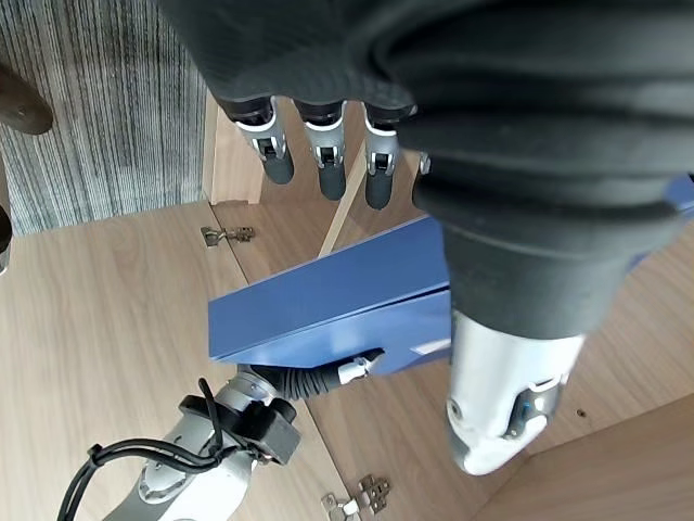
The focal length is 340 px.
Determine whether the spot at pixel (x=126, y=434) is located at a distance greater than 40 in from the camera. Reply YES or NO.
NO
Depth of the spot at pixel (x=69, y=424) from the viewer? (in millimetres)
Around 473 mm
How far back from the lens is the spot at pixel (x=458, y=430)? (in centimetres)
Around 9.6 cm
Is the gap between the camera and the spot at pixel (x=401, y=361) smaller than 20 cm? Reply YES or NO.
NO
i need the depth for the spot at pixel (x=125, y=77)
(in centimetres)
Around 57.0 cm
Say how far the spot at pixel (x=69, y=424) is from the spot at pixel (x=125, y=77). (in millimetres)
Around 548 mm
